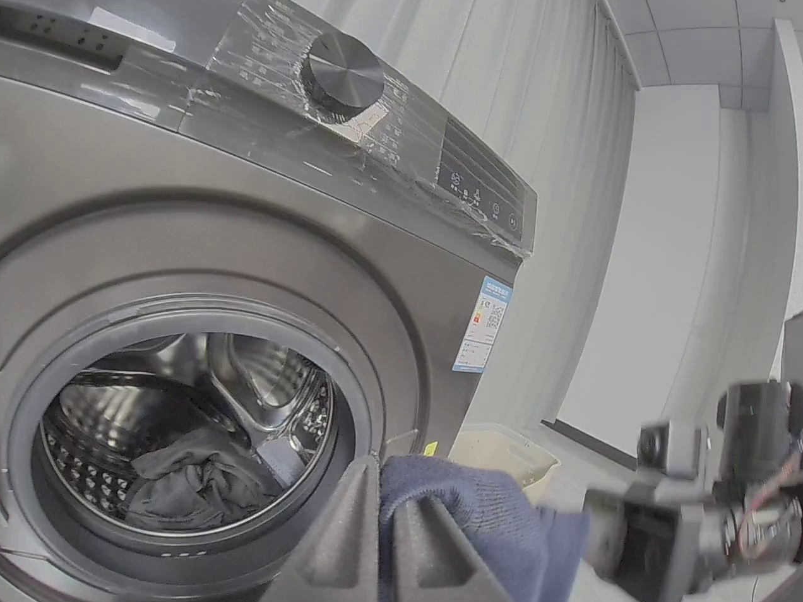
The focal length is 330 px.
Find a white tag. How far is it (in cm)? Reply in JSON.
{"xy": [485, 320], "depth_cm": 36.5}
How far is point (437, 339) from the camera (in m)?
0.324
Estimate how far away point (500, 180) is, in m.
0.327
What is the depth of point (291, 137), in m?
0.194
